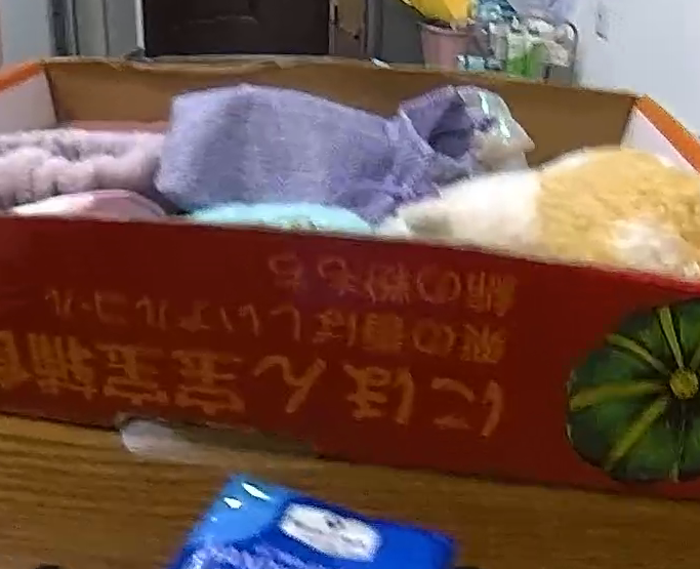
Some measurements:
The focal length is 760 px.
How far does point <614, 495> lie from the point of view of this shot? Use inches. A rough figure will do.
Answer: 8 inches
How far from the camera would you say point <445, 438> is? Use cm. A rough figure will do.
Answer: 20 centimeters
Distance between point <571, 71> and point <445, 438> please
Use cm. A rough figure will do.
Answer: 199 centimeters
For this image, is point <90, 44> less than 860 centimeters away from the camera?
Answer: yes
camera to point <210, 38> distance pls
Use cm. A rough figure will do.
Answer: 464 centimeters
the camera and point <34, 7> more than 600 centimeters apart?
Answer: no
